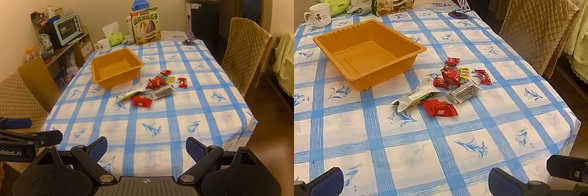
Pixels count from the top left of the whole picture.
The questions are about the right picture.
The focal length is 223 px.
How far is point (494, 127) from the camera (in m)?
0.450
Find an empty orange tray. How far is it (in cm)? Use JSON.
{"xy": [338, 41], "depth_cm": 62.0}
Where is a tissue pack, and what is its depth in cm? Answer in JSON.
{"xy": [337, 2], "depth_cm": 83.0}
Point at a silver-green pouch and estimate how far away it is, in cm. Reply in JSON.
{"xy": [414, 96], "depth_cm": 46.9}
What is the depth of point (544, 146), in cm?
41.6
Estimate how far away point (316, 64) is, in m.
0.589
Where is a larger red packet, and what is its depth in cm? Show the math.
Position in the image: (439, 108)
Edge pixels: (423, 107), (455, 108)
Size in the image = sqrt((455 - 423)^2 + (108 - 107)^2) = 32 px
Physical size: about 6.7 cm
Depth = focal length * physical size / size in the image = 223 * 6.7 / 32 = 46.7 cm
